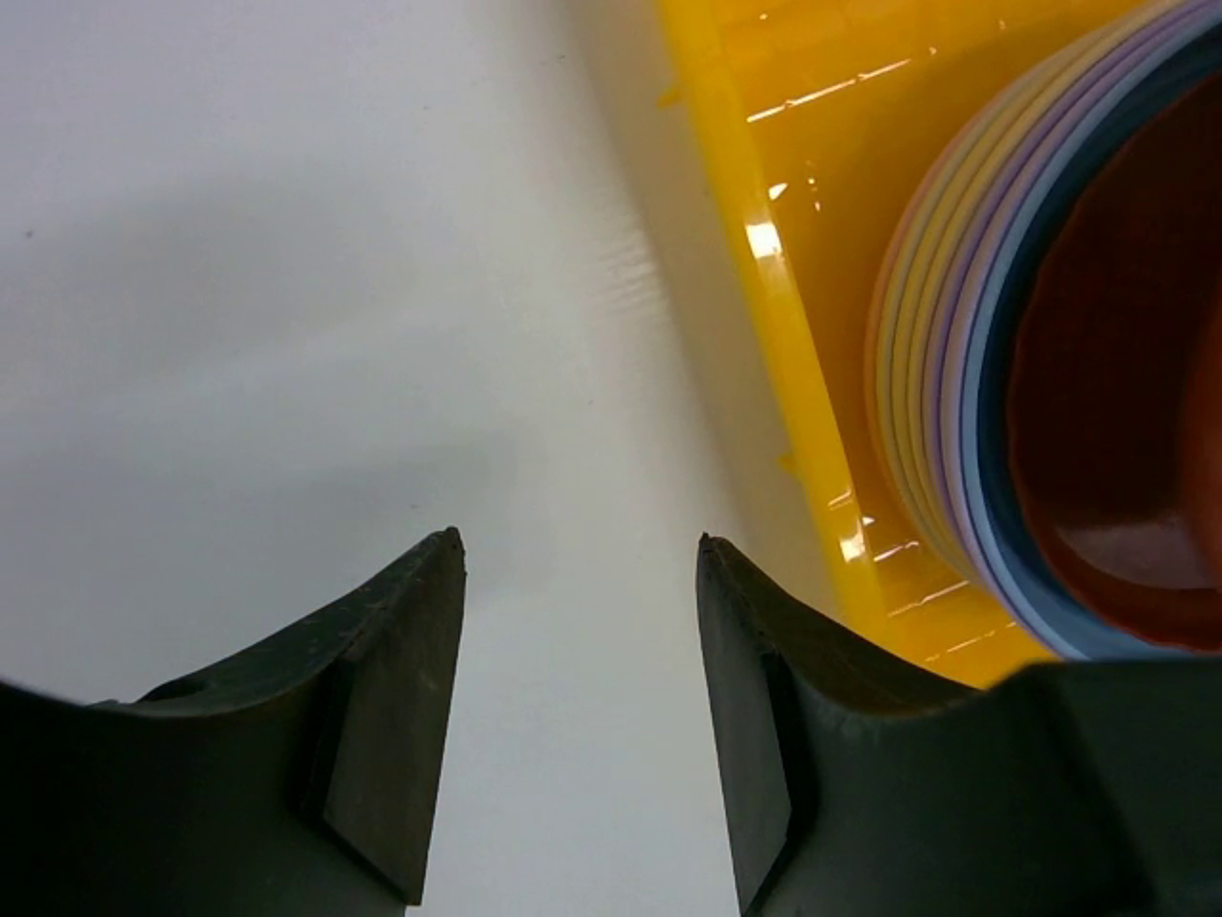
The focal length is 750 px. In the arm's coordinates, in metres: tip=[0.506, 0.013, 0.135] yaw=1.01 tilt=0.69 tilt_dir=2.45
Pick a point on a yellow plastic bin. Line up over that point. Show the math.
Yellow plastic bin: pixel (825, 104)
Where the gripper would land: (561, 450)
Error right in the image ≈ 0.089 m
Error up in the image ≈ 0.115 m
Image right, in the arm's axes = (cos(yaw), sin(yaw)) = (cos(1.01), sin(1.01)) = (0.532, 0.847)
Image up, in the arm's axes = (-sin(yaw), cos(yaw)) = (-0.847, 0.532)
Move = error right * image right + error up * image up = 0.089 * (0.532, 0.847) + 0.115 * (-0.847, 0.532) = (-0.050, 0.137) m
Goal = tip + move = (0.506, 0.013) + (-0.050, 0.137) = (0.456, 0.150) m
Length of the move = sqrt((-0.050)^2 + 0.137^2) = 0.146 m
Lined up before moving (within 0.02 m)? 0.146 >= 0.02, so no
